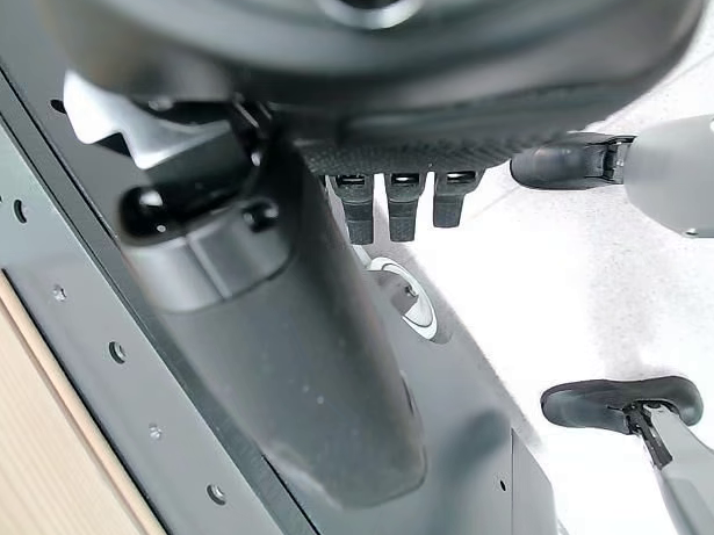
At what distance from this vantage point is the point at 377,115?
0.204 feet

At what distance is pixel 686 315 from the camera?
45.5 cm

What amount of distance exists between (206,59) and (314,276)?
1.40 inches

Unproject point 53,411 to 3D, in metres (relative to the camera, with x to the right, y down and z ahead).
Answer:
(-0.186, 0.088, 0.210)

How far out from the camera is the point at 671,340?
1.529 ft

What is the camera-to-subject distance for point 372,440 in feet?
0.277

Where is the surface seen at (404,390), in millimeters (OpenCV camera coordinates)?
(13, 35, 97)

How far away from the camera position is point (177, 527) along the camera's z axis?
0.199 meters

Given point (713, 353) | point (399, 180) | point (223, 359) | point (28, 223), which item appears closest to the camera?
point (223, 359)

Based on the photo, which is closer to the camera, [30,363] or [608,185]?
[30,363]

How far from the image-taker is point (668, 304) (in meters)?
0.461

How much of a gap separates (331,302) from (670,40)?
0.065m

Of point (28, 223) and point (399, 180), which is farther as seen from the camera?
point (28, 223)

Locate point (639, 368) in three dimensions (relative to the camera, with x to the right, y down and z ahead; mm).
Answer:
(397, 143, 486)

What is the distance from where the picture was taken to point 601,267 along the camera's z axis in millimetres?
482

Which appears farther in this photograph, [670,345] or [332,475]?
[670,345]

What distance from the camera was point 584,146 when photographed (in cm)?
45.7

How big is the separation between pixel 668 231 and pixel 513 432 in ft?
1.168

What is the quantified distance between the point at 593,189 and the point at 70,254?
55.6cm

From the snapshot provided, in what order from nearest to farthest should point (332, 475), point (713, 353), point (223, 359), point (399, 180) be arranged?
1. point (223, 359)
2. point (332, 475)
3. point (399, 180)
4. point (713, 353)

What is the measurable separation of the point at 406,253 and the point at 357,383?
0.490 m

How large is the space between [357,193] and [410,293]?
1.440 feet

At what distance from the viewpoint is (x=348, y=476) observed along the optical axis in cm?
8.7
